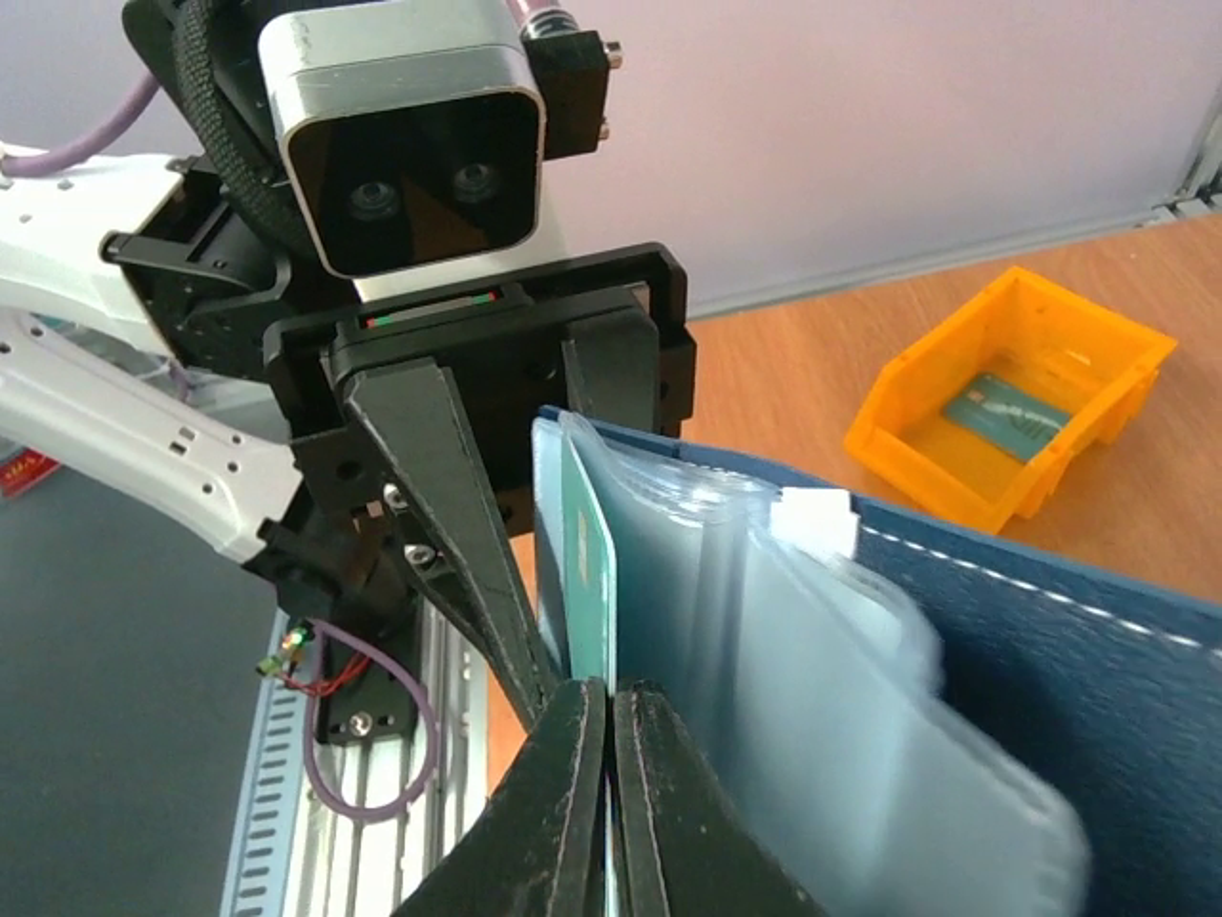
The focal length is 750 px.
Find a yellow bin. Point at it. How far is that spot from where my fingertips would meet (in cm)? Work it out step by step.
Where the fingertips would meet: at (610, 719), depth: about 9.5 cm
Yellow bin: at (974, 421), depth: about 56.1 cm
Ahead = object depth - fingertip depth = 56.1 - 9.5 = 46.6 cm
Right of the fingertips: about 27.6 cm
Down from the fingertips: about -5.8 cm
Distance = sqrt(ahead^2 + right^2 + down^2) = sqrt(46.6^2 + 27.6^2 + (-5.8)^2) = 54.5 cm
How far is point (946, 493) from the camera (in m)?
0.49
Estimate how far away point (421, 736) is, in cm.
50.1
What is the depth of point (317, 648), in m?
0.53
